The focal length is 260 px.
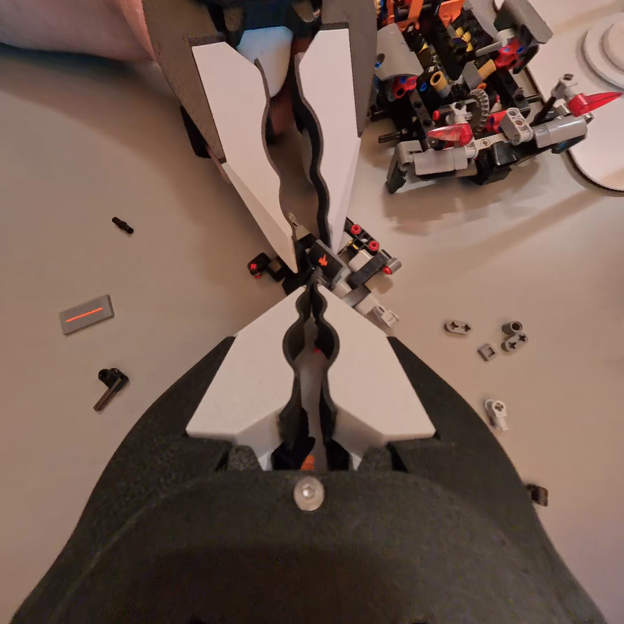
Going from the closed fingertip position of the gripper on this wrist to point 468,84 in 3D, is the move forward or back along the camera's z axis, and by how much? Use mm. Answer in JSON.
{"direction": "forward", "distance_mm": 28}

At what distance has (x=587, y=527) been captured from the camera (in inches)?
5.44

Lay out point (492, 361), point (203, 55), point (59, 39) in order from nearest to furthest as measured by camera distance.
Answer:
point (203, 55)
point (492, 361)
point (59, 39)

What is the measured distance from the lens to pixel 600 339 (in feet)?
0.530

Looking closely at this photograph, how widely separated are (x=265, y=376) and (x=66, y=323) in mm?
176

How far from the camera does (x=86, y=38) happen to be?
0.186 metres

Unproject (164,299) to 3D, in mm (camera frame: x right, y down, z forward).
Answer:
(-100, -9, 178)

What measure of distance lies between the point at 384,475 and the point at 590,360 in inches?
7.39

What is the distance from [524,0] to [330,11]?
0.163 m

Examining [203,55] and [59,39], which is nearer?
[203,55]

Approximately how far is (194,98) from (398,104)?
153mm

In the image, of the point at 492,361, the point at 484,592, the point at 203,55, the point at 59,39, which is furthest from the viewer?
the point at 59,39

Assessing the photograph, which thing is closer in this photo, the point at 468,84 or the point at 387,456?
the point at 387,456

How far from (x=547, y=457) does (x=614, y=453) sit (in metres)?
0.036

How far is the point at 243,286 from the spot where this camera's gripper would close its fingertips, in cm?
5.4

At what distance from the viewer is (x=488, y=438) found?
0.063 meters

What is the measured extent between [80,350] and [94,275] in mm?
52

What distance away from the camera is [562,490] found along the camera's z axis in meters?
0.143

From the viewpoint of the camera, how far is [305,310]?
0.123 meters

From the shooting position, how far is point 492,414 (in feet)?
0.486

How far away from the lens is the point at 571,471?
0.145m

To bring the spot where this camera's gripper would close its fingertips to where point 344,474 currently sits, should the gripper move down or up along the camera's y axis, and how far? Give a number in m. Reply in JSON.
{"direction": "down", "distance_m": 0.047}

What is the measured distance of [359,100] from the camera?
12.4cm

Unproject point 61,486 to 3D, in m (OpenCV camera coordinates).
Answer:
(-0.145, 0.100, 0.151)

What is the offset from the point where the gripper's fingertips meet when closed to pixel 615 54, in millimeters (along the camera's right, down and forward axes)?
(231, -182, 47)

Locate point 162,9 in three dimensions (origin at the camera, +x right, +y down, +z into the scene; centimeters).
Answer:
(-5.6, -11.3, 9.8)

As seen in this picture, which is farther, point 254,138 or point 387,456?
point 254,138
